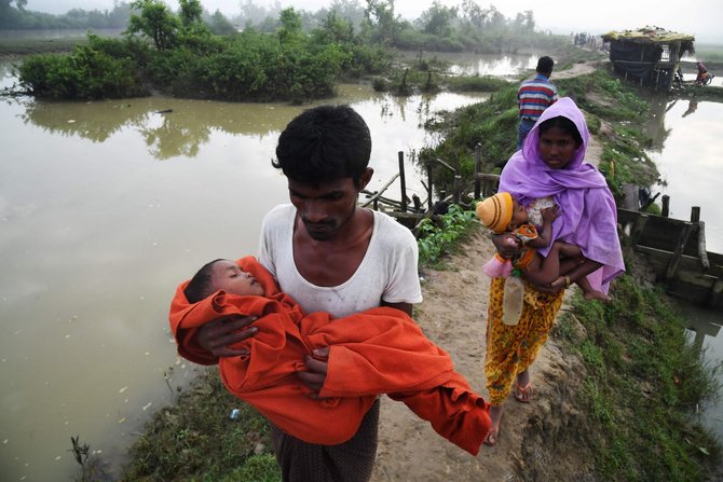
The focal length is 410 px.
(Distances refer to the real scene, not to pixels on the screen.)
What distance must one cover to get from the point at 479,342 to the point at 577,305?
4.63 ft

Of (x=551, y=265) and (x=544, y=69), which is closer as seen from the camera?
(x=551, y=265)

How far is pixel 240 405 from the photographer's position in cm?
360

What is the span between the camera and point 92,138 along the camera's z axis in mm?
11703

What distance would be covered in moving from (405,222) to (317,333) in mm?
5748

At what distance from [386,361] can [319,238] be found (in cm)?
40

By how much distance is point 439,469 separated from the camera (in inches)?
102

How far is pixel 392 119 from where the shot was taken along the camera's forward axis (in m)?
15.1

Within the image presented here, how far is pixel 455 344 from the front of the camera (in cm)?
374

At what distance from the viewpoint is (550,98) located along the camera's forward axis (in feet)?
16.0

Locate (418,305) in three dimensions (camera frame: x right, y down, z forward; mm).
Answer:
(573, 655, 4195)

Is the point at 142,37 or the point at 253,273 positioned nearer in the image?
the point at 253,273

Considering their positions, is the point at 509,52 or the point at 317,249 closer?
the point at 317,249

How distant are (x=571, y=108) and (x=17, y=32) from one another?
5732 cm

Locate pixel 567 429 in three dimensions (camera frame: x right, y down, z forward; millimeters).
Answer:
(1591, 1461, 3211)

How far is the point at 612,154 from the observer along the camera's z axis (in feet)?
29.2

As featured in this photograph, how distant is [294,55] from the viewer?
17.7 meters

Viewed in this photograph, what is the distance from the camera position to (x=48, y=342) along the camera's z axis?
4.76 meters

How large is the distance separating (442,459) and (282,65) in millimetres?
17165

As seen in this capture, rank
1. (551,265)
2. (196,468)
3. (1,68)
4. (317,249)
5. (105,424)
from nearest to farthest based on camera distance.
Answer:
(317,249) < (551,265) < (196,468) < (105,424) < (1,68)

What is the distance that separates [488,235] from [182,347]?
5.15 m

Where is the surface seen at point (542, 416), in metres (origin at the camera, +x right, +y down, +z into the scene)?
(1.29, 1.26, 2.96)

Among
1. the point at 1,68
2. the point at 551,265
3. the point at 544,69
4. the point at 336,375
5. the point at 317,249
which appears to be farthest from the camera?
the point at 1,68
